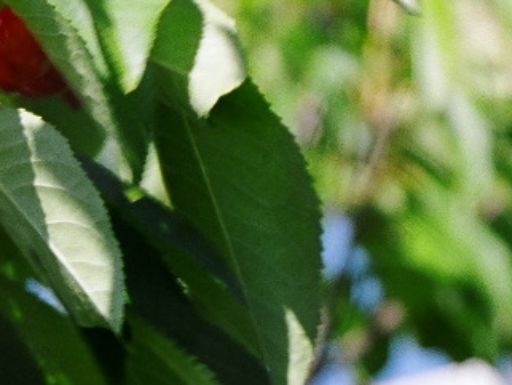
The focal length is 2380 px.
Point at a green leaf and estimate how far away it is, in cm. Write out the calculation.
Pixel: (251, 218)
Edge pixels: (184, 87), (308, 371)
Apparent size = √((308 − 184)² + (371 − 87)²) = 310 px
Physical size ≈ 6.4 cm
Distance = focal length × physical size / apparent size = 2380 × 6.4 / 310 = 49.1 cm
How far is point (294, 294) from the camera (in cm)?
48.7
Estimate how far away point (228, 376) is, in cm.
52.7
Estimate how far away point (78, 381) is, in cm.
54.8
